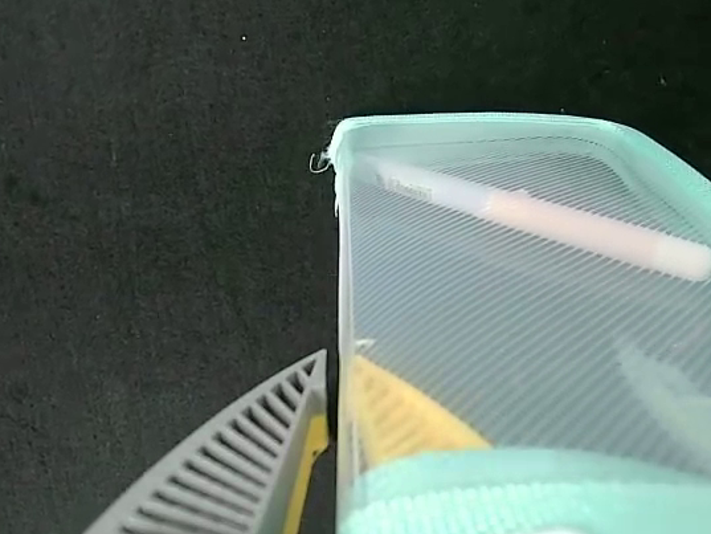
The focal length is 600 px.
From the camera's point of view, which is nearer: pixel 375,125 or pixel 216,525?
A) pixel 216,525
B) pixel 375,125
A
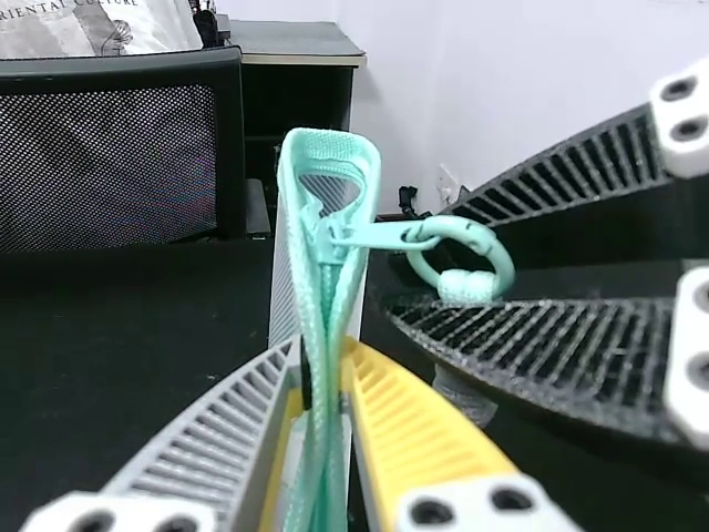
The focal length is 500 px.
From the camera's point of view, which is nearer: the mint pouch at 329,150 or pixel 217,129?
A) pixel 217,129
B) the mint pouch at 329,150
B
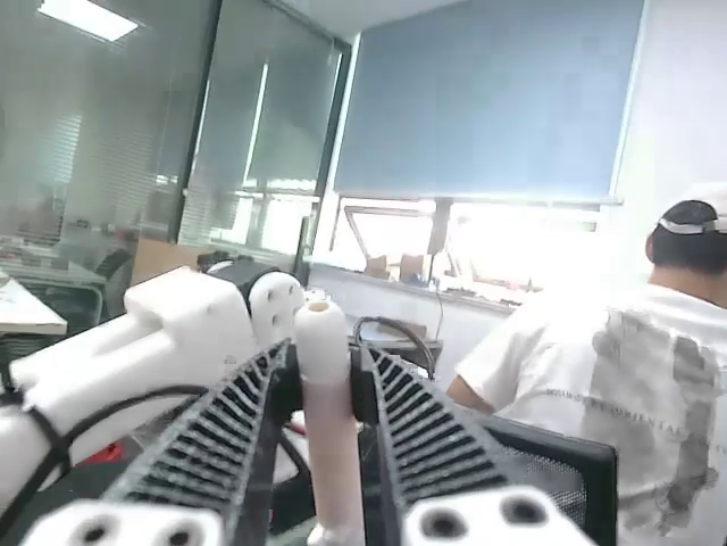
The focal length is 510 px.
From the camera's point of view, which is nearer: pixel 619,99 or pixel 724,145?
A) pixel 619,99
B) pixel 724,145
B
